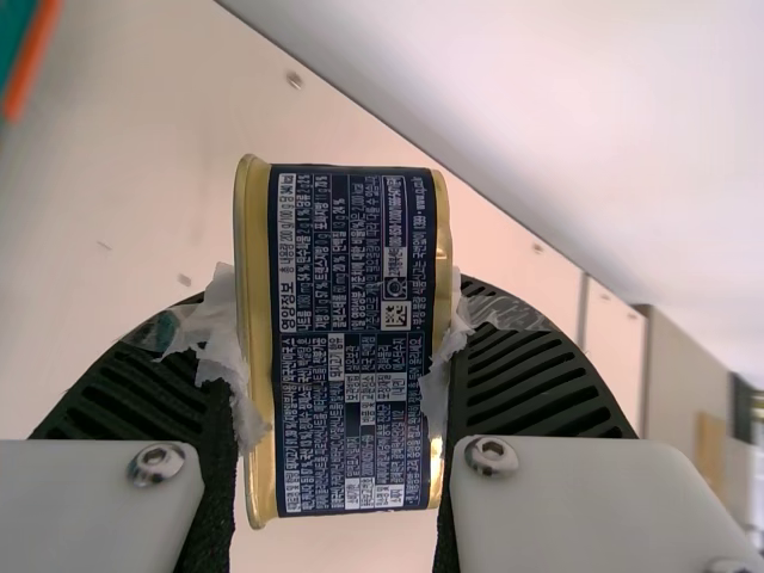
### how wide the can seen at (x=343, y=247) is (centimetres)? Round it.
Approximately 5 cm.

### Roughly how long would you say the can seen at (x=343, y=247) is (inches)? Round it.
Approximately 3 in.

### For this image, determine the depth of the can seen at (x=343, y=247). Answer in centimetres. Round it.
Approximately 10 cm.

